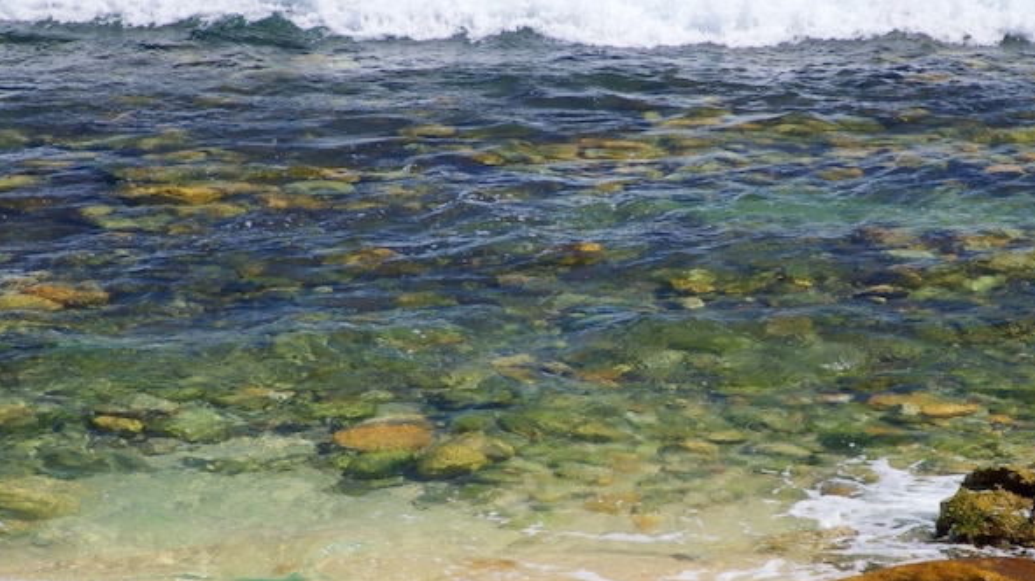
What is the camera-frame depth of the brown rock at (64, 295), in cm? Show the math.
Opposite edges: (20, 290), (108, 301)
True size across the view ≈ 39.0 cm
Apparent size = √((108 - 20)² + (301 - 290)²) = 89 px
Focal length ≈ 1530 px
Depth = focal length × true size / apparent size = 1530 × 39.0 / 89 = 670.4 cm
